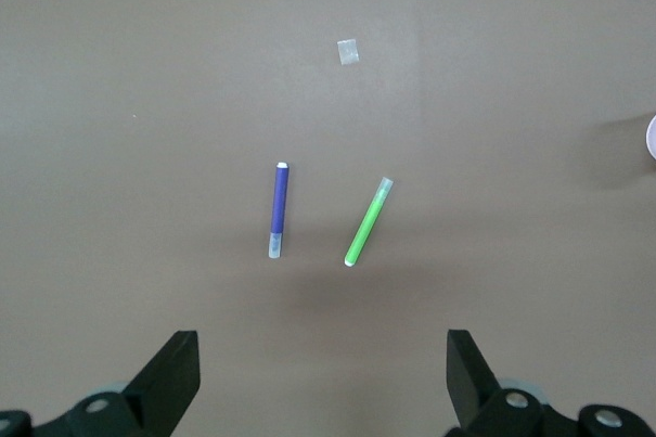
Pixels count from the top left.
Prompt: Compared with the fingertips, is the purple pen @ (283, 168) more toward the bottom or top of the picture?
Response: top

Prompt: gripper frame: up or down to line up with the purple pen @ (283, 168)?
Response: up

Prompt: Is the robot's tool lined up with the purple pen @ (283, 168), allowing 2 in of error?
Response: no

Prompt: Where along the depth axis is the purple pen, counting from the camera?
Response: ~22.2 in

